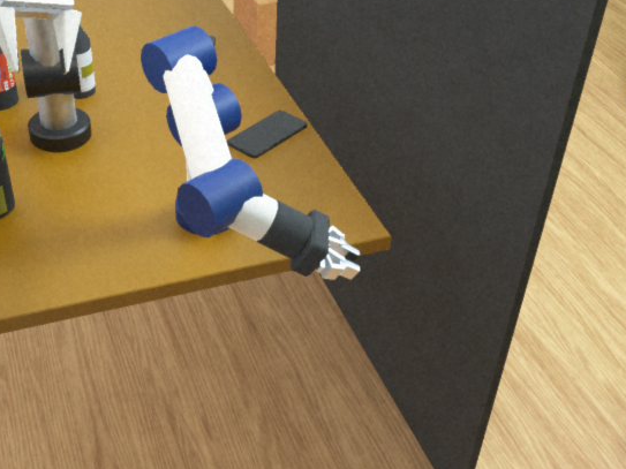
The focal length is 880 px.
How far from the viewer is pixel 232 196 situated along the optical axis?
1.12m

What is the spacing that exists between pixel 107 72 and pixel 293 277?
1042 mm

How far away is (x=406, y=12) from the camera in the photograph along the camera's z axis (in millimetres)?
1827

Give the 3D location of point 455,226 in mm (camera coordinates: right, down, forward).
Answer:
(289, -16, 1808)

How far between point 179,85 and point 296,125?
0.46 metres

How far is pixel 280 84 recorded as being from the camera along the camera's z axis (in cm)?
179.8

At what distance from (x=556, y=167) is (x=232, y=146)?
0.56m

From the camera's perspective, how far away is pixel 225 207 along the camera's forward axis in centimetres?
111.3

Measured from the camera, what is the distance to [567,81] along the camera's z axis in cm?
137.9

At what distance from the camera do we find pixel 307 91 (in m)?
2.47

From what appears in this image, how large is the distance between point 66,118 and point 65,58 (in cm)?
45.9

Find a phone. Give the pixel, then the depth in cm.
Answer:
(266, 134), 163.8 cm

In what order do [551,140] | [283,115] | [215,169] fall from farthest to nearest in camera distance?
[283,115]
[551,140]
[215,169]

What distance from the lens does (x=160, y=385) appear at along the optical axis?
2.31 m

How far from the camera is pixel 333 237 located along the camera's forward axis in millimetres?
1235

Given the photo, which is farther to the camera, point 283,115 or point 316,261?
point 283,115

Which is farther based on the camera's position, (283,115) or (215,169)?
(283,115)

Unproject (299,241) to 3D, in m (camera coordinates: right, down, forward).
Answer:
(-0.018, 0.009, 1.163)
